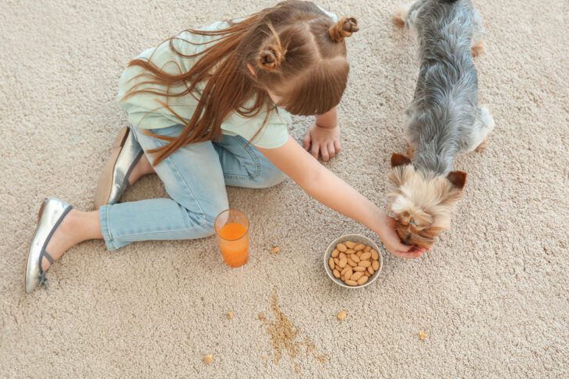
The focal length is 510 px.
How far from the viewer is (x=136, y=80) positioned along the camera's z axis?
1300mm

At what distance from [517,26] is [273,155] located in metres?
1.10

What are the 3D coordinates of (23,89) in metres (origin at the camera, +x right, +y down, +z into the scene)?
(-0.87, -0.33, 1.69)

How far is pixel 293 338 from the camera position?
138 cm

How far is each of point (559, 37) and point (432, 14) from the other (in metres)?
0.55

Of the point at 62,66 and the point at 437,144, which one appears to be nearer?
the point at 437,144

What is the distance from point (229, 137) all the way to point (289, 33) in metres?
0.56

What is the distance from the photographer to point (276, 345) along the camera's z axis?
4.52 ft

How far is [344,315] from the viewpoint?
4.58ft

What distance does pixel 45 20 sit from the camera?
1798 millimetres

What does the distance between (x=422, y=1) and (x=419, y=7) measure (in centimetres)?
2

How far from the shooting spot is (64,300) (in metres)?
1.43

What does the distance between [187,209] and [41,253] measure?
421 millimetres

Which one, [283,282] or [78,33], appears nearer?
[283,282]

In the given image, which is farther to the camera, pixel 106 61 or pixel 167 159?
pixel 106 61

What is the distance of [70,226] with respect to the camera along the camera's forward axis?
4.73ft

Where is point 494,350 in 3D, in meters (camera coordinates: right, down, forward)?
(0.56, 0.43, 1.37)

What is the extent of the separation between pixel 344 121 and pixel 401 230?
527mm

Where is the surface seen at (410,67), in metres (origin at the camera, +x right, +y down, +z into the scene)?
(0.42, -0.41, 1.72)

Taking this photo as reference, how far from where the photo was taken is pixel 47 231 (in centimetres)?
143

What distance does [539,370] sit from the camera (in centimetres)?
135
